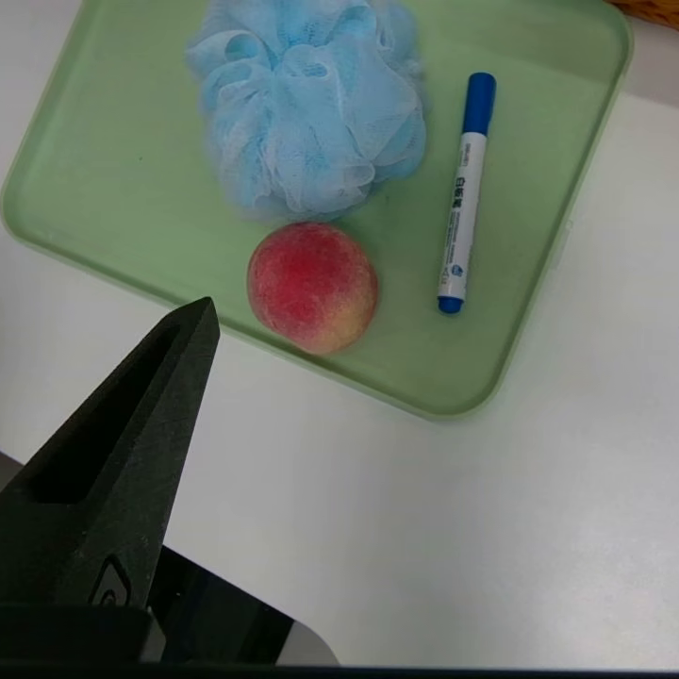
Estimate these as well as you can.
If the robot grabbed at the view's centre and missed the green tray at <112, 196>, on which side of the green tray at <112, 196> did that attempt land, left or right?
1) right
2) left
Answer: 1
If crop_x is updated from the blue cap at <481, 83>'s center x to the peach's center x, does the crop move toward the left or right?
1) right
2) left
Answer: 2
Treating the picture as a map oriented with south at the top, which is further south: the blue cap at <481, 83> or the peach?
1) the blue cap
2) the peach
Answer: 1
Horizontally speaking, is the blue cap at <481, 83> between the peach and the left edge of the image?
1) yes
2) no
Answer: 2
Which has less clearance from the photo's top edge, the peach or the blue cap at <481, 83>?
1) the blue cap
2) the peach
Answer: 1
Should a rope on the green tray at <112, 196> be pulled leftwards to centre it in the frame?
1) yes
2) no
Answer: 2
